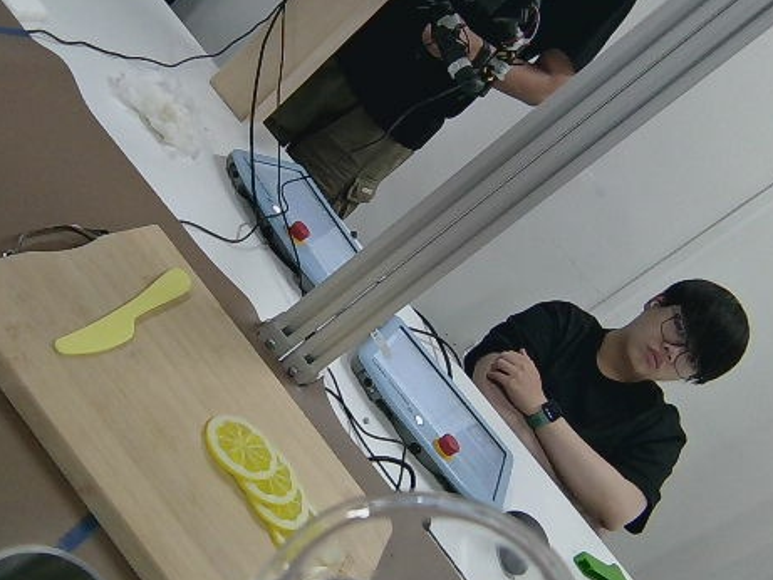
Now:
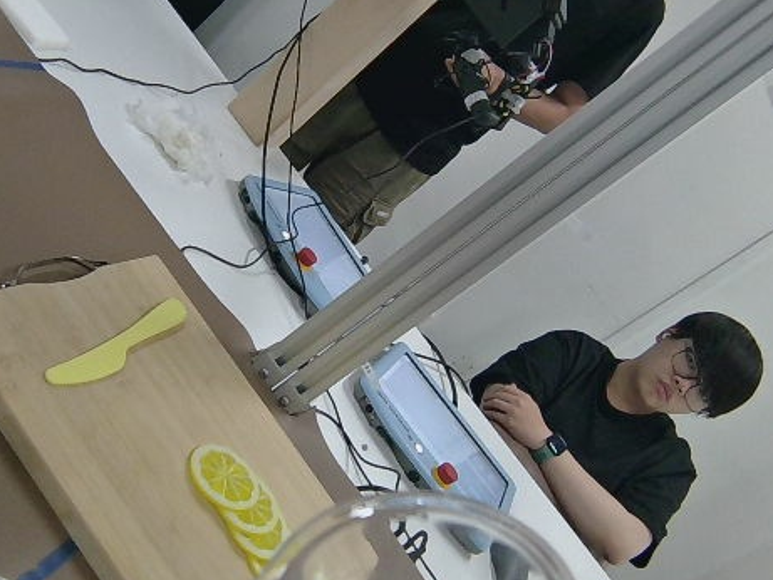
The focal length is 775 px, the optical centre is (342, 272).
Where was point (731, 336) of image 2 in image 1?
[719, 302]
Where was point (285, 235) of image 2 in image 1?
[276, 209]
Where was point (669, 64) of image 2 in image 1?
[685, 11]
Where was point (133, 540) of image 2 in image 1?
[155, 513]
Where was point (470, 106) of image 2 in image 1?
[454, 74]
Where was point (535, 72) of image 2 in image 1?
[522, 39]
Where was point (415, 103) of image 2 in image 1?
[398, 75]
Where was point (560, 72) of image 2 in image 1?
[544, 41]
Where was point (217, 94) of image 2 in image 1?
[199, 68]
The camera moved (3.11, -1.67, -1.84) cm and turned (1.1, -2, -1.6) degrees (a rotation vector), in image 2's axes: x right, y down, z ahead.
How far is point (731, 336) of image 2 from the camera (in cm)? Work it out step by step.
Match in image 1: (719, 302)
Lens distortion: small
With the camera's turn undone = (719, 302) rotated by (-1.1, 2, 1.6) degrees = (752, 329)
Disparity in x = 752 - 731 = 21 px
Pixels from centre = 752 - 342 = 410 px
Depth = (focal length × move right - pixels from centre × move ahead) / disparity = (775 × 3.11 - 410 × (-1.84)) / 21 = (2410.25 - (-754.4)) / 21 = 3164.65 / 21 = 150.7 cm
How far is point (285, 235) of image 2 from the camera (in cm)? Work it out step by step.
Match in image 1: (276, 209)
Lens distortion: small
With the camera's turn undone = (276, 209) rotated by (-1.1, 2, 1.6) degrees = (305, 223)
Disparity in x = 305 - 285 = 20 px
Pixels from centre = 305 - 342 = -37 px
Depth = (focal length × move right - pixels from centre × move ahead) / disparity = (775 × 3.11 - (-37) × (-1.84)) / 20 = (2410.25 - 68.08) / 20 = 2342.17 / 20 = 117.1 cm
